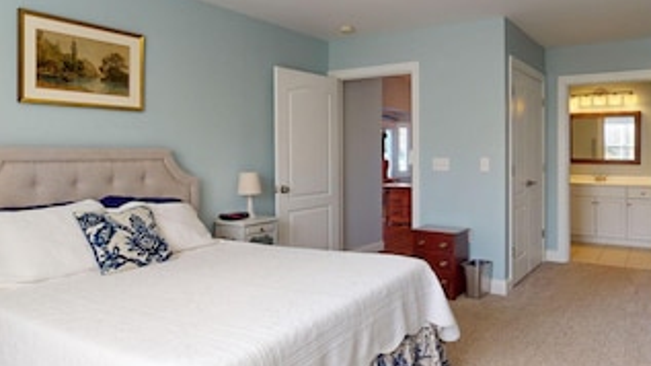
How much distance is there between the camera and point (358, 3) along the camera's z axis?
3.78 meters

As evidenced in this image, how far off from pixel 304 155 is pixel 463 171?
4.69ft

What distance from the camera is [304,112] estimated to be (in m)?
4.63

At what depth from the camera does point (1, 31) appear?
2852 millimetres

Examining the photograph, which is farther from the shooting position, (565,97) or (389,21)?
(565,97)

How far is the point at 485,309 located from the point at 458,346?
31.4 inches

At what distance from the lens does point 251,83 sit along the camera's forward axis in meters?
4.30

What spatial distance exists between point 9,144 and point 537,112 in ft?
14.6

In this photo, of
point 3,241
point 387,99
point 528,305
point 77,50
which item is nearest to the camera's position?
point 3,241

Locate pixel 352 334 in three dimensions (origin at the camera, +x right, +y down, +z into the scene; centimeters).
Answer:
(12, 58, 200)

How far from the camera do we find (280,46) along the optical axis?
4.55 meters

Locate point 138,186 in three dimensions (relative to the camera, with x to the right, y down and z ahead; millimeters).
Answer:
(-1185, 8, 3437)

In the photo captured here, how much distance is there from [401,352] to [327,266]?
54cm

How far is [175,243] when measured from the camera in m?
3.11

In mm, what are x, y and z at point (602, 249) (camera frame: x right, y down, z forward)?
(3378, 804, 5837)

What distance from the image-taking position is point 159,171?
3553 mm

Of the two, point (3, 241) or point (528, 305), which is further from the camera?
point (528, 305)

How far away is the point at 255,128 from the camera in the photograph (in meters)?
4.35

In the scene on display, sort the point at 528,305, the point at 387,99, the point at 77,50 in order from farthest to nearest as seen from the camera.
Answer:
the point at 387,99
the point at 528,305
the point at 77,50

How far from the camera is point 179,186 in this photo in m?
3.67

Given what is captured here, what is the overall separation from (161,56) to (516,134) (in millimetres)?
3011

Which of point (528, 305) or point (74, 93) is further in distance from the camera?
point (528, 305)

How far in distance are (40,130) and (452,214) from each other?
3.16 metres
